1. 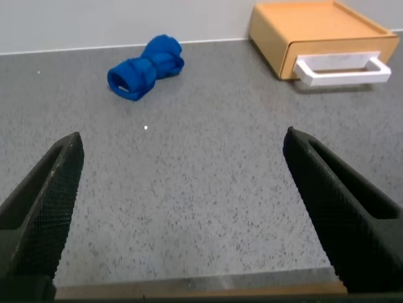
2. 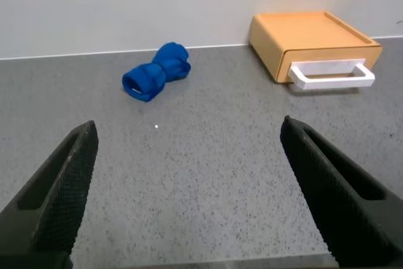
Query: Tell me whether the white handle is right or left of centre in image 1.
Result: right
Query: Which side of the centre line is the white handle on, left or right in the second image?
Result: right
